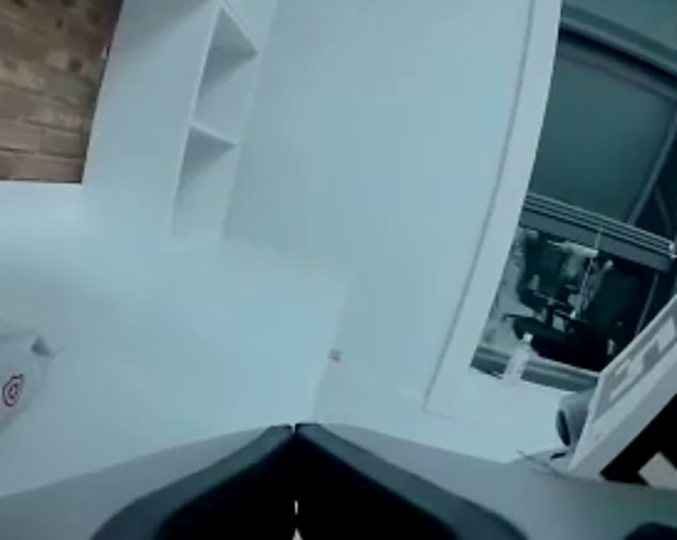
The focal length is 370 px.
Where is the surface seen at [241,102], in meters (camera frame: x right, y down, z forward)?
(-0.229, -0.411, 0.842)

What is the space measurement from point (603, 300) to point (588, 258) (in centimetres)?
23.1

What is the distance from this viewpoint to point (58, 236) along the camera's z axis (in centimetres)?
51.3

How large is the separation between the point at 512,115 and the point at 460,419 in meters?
1.042

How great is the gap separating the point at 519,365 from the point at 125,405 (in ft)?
4.998

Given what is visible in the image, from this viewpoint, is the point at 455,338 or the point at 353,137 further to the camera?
the point at 455,338

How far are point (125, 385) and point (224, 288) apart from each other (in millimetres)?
295

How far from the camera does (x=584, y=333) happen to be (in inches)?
64.84

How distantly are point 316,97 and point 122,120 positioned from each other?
639mm

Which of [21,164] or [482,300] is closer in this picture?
[21,164]

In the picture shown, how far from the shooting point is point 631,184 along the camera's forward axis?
148.9cm

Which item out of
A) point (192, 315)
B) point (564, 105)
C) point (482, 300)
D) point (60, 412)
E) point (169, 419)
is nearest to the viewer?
point (60, 412)

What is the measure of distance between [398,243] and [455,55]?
0.624 m

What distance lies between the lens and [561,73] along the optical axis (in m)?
1.379

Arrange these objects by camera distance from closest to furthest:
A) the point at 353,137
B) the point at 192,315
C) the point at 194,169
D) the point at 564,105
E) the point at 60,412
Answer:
the point at 60,412, the point at 192,315, the point at 194,169, the point at 353,137, the point at 564,105

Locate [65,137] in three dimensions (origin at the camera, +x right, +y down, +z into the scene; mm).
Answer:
(-569, -281, 635)

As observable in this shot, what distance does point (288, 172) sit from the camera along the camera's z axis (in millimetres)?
1130

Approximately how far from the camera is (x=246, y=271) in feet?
2.187

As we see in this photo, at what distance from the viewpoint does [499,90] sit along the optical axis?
3.580ft

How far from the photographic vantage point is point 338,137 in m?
1.112

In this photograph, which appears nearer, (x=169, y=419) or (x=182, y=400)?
(x=169, y=419)

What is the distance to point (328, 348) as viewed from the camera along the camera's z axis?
1.431ft

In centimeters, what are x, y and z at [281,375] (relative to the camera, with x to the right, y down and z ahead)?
(-5.1, 9.8, 33.8)
